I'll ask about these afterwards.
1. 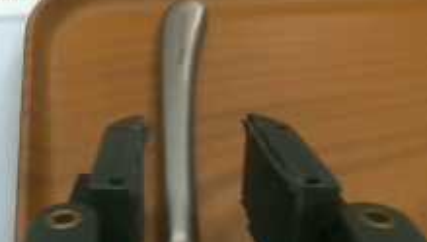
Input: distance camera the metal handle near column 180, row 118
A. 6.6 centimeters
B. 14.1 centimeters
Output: B. 14.1 centimeters
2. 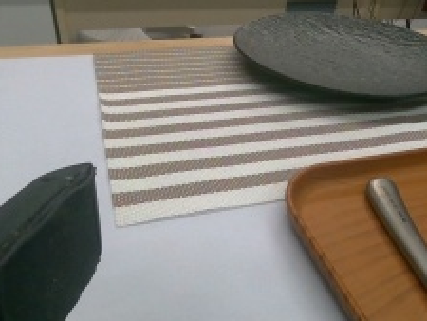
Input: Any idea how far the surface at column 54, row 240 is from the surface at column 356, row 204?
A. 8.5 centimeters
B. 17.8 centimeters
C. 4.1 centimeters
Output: B. 17.8 centimeters
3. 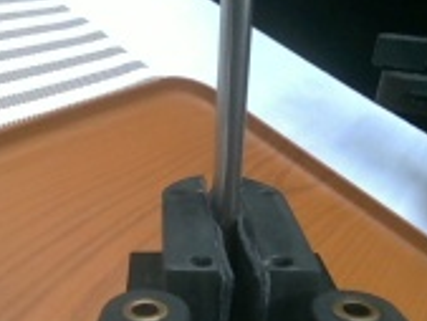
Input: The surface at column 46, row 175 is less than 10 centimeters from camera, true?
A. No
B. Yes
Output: A. No
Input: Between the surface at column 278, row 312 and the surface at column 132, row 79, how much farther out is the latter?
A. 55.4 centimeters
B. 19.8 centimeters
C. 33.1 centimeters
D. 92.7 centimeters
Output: C. 33.1 centimeters
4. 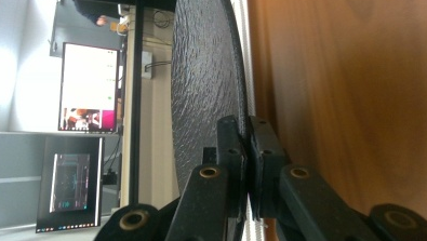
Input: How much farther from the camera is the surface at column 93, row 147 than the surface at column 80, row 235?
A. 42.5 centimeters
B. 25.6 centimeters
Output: B. 25.6 centimeters
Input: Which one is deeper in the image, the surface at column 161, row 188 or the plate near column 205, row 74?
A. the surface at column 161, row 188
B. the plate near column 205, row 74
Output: A. the surface at column 161, row 188
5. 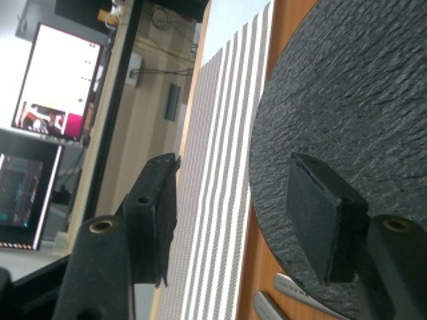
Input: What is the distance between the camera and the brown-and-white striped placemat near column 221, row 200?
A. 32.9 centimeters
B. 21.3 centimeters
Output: A. 32.9 centimeters
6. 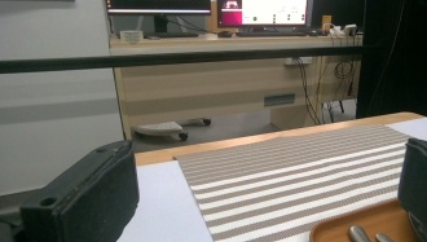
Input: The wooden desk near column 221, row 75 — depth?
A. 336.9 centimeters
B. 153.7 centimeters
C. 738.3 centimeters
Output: B. 153.7 centimeters
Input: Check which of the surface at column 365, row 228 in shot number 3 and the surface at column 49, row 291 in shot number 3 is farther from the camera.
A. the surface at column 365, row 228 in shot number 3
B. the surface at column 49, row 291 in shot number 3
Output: A. the surface at column 365, row 228 in shot number 3
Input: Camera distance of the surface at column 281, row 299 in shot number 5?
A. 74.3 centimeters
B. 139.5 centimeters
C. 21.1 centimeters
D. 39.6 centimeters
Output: C. 21.1 centimeters
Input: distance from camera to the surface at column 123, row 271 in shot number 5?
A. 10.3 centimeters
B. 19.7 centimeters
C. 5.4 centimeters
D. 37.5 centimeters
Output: C. 5.4 centimeters
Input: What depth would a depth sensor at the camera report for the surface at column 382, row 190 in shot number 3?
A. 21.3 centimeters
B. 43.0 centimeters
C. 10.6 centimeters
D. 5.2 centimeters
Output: B. 43.0 centimeters
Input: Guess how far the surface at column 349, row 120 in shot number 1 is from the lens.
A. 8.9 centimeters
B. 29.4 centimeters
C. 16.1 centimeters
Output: C. 16.1 centimeters
